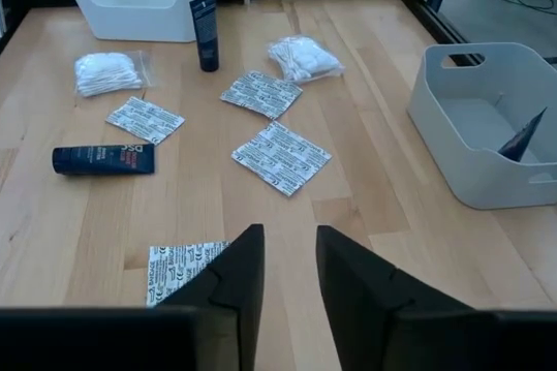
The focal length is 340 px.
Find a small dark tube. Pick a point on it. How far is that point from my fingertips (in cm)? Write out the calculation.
Where the fingertips would meet: pixel (293, 241), depth ≈ 10.9 cm
Small dark tube: pixel (113, 159), depth ≈ 36.7 cm
Ahead = object depth - fingertip depth = 36.7 - 10.9 = 25.8 cm
Right of the fingertips ≈ -17.3 cm
Down from the fingertips ≈ -4.6 cm
Distance = √(ahead² + right² + down²) = √(25.8² + (-17.3)² + (-4.6)²) = 31.4 cm
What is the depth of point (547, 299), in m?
0.294
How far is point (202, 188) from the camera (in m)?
0.365
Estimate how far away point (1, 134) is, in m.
0.411
